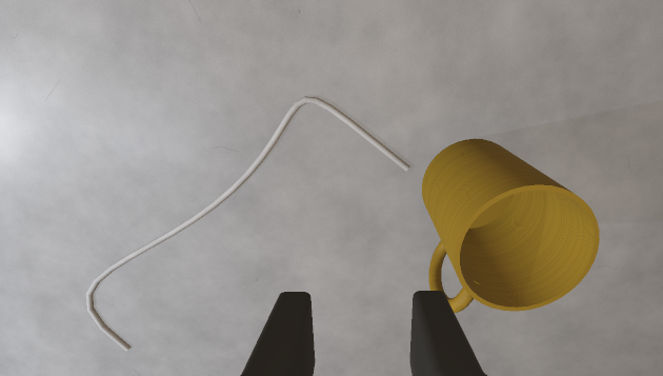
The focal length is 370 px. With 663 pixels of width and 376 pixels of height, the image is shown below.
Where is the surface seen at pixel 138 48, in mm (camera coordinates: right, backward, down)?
(-141, -287, -102)

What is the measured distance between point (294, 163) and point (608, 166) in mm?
266

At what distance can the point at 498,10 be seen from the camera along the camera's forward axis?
0.851ft

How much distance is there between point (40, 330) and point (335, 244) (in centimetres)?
31.0

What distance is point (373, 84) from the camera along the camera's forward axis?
0.929 feet

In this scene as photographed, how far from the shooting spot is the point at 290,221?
1.076 feet

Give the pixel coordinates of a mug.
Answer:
(511, 234)

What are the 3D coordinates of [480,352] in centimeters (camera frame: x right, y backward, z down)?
(15.7, -36.7, 17.3)

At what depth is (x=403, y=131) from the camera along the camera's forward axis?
0.294 m

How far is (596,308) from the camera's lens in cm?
34.0

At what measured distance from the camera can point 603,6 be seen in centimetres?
25.3

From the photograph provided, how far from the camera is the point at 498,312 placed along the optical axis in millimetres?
349

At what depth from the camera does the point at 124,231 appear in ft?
1.119
